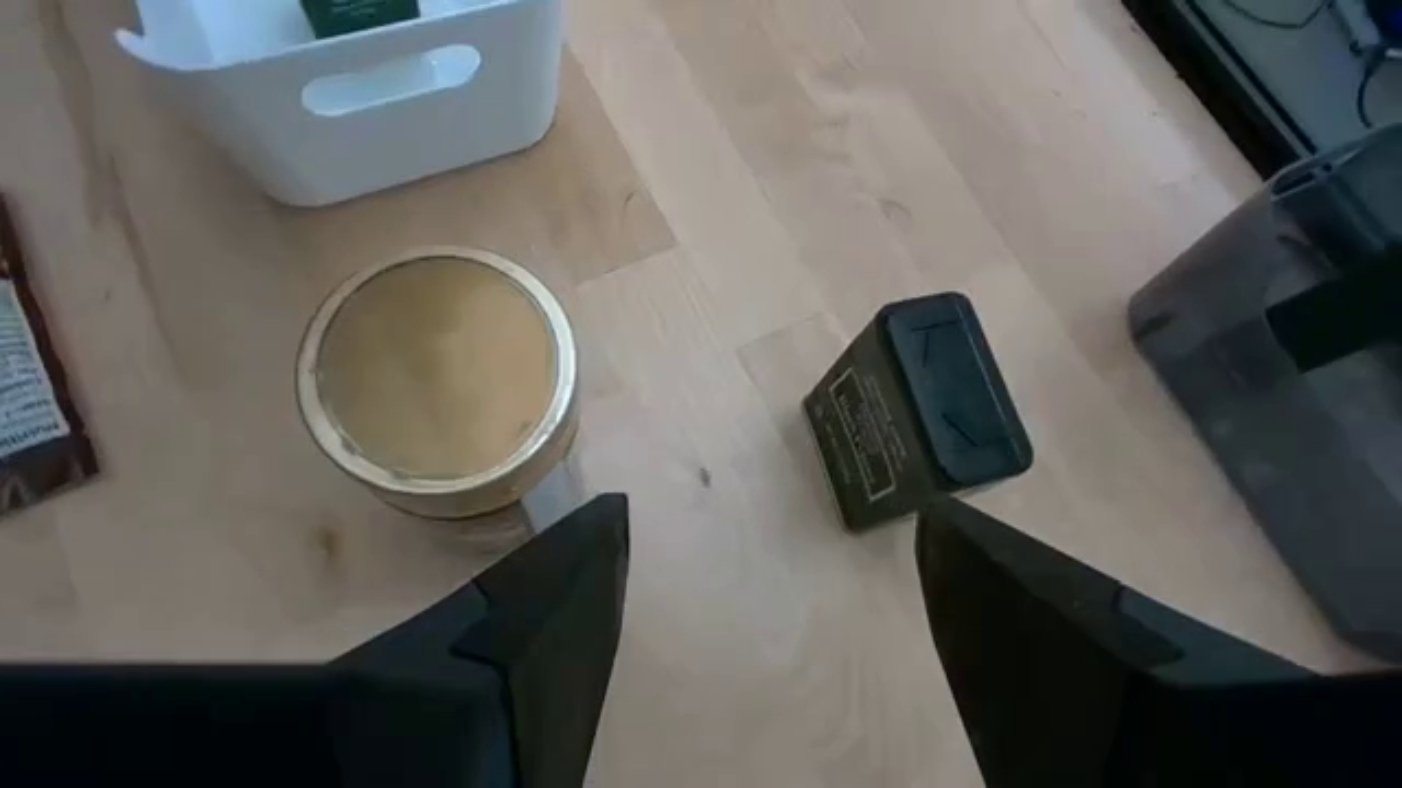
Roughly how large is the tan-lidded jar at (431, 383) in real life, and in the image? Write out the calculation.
Real size ≈ 5.7 cm
Edges: (296, 383), (575, 383)
Apparent size = 575 − 296 = 279 px
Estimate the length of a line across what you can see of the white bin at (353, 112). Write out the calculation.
Real size ≈ 12.5 cm
Edges: (178, 102), (555, 102)
Apparent size = 555 − 178 = 377 px
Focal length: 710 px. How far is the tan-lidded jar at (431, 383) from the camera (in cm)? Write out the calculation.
Depth = focal length × real size / apparent size = 710 × 5.7 / 279 = 14.5 cm
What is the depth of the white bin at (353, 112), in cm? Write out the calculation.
Depth = focal length × real size / apparent size = 710 × 12.5 / 377 = 23.5 cm
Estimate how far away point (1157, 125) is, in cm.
36.4
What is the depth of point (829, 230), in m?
0.31
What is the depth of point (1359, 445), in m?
0.25
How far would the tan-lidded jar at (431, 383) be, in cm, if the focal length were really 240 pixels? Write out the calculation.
Depth = focal length × real size / apparent size = 240 × 5.7 / 279 = 4.9 cm
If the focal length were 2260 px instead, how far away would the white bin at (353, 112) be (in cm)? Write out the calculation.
Depth = focal length × real size / apparent size = 2260 × 12.5 / 377 = 74.9 cm
